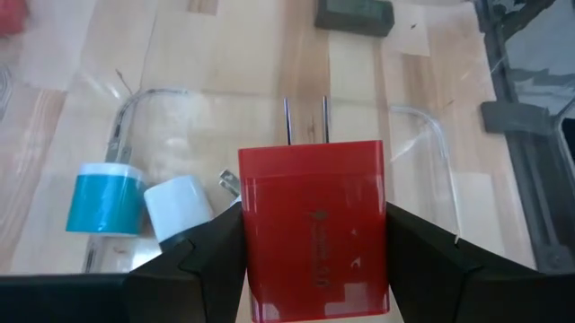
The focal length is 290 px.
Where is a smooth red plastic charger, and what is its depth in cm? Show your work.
Position in the image: (314, 228)
Edge pixels: (246, 236), (385, 227)
Size in pixels = √((385 - 246)² + (236 - 227)²) = 139 px
Physical size ≈ 4.3 cm
Distance = focal length × physical size / size in pixels = 290 × 4.3 / 139 = 9.0 cm
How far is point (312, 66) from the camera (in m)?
0.224
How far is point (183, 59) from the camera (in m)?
0.210
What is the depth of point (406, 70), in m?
0.236
